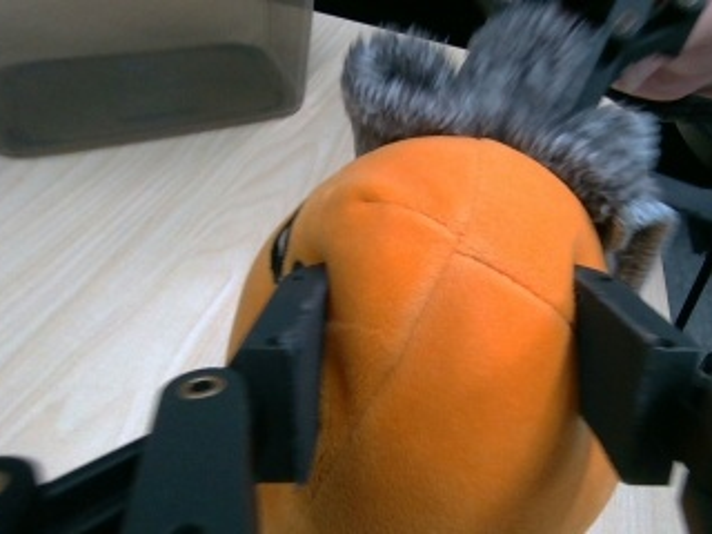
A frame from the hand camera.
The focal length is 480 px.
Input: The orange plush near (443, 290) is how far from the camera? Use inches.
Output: Its depth is about 3.2 inches.
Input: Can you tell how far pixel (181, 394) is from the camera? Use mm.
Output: I'd estimate 65 millimeters.
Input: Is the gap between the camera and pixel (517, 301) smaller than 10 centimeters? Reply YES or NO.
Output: YES
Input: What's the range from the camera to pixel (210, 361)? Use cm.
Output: 21.8 centimeters from the camera.
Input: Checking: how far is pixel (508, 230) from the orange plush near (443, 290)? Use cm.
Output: 1.7 centimeters
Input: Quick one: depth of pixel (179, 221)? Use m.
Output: Roughly 0.275 meters from the viewpoint.
